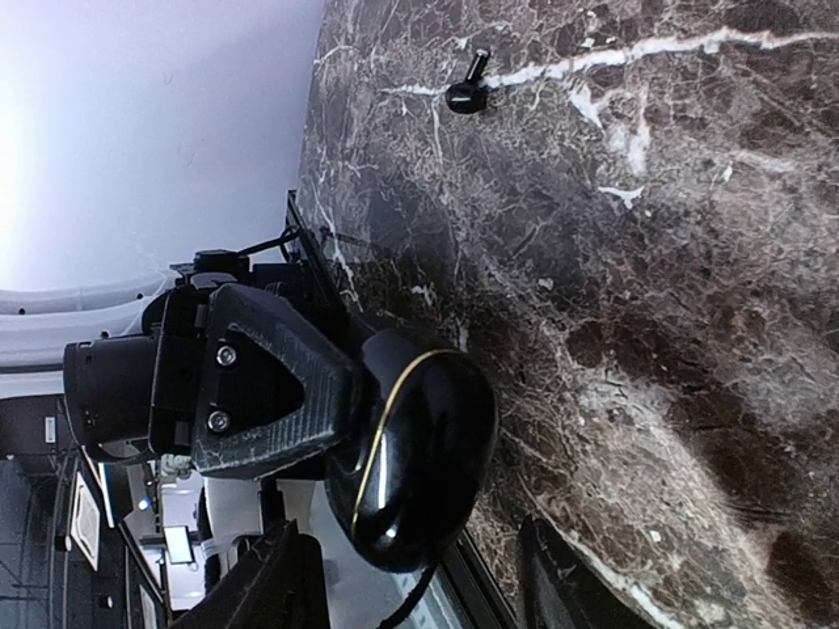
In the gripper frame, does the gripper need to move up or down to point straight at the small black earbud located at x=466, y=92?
up
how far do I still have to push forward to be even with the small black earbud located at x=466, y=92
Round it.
14 centimeters
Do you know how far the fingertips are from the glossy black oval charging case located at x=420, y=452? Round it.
3 centimeters
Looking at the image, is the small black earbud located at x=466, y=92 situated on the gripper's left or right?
right
